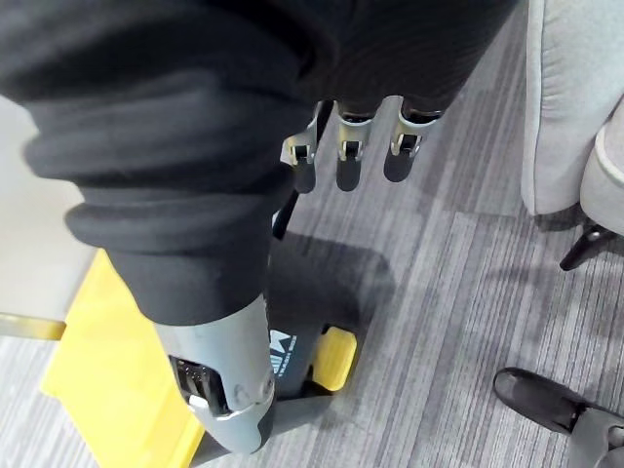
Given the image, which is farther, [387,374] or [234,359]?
[387,374]

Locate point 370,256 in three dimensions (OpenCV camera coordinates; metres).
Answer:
(0.162, 0.032, 0.716)

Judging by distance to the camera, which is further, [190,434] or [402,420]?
[402,420]

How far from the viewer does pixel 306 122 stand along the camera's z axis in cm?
6.3

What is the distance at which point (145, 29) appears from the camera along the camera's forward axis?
0.120 feet

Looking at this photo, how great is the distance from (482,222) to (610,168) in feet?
1.154

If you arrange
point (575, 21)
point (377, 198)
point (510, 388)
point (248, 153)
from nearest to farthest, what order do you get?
point (248, 153), point (575, 21), point (510, 388), point (377, 198)

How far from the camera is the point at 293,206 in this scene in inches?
36.04

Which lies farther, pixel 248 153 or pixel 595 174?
pixel 595 174

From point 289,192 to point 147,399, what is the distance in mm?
351

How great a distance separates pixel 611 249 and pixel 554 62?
0.459 metres

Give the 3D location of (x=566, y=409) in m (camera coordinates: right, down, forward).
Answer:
(0.409, 0.259, 0.447)

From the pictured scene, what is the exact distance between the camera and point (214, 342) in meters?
0.061

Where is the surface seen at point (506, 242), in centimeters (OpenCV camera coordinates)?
(39.9, -0.3, 57.8)

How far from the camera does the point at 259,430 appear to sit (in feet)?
0.258

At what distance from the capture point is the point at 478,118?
68.8 cm

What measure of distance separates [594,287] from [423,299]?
0.904ft

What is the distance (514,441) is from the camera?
48.3 centimetres

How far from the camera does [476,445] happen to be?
0.504 metres

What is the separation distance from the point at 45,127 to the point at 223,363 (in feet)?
0.173

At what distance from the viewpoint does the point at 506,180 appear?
611 mm

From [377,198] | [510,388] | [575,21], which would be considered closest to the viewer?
[575,21]

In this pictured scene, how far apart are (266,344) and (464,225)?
2.157 ft
